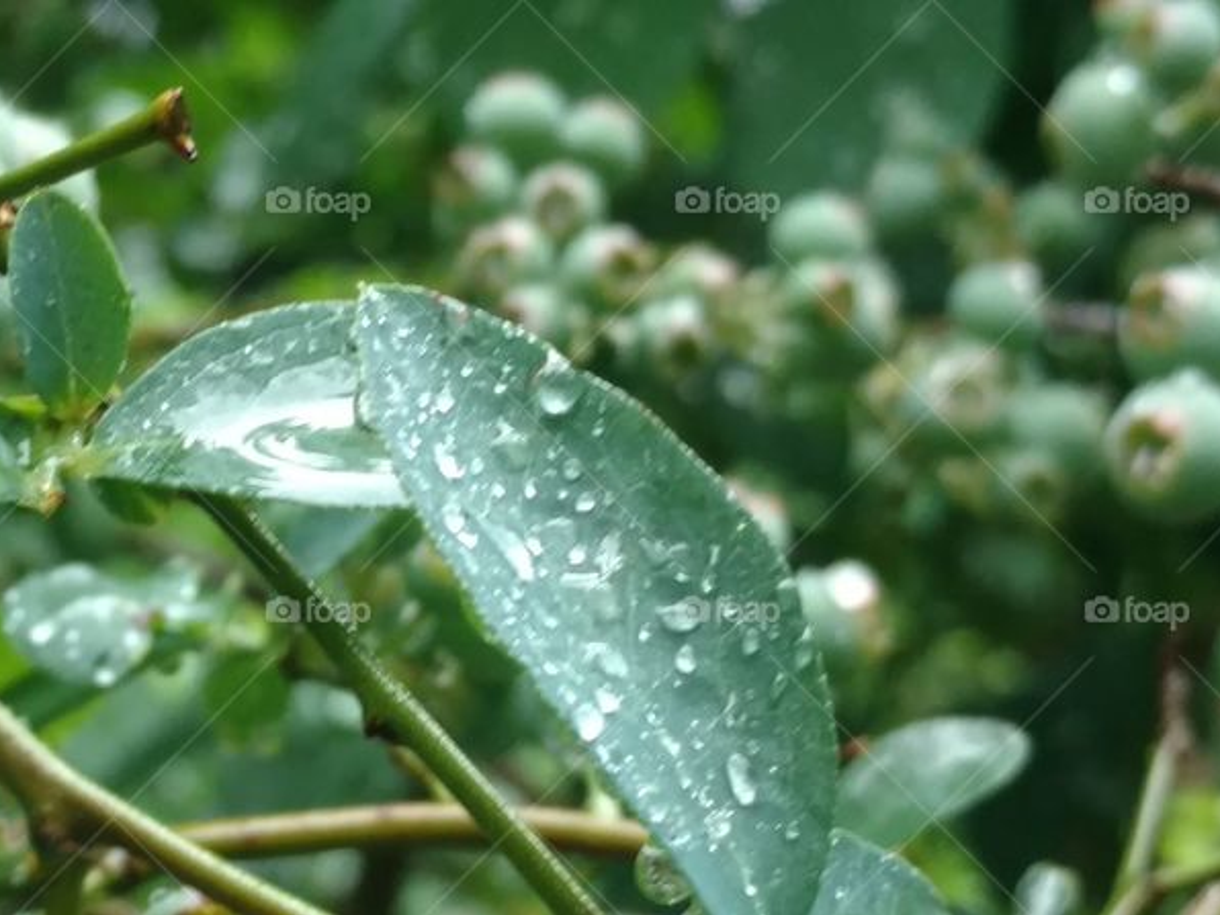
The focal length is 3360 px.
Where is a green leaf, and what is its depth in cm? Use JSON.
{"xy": [621, 600], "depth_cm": 16.6}
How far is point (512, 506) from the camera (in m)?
0.163
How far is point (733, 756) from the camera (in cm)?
16.9
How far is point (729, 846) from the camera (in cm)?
16.9
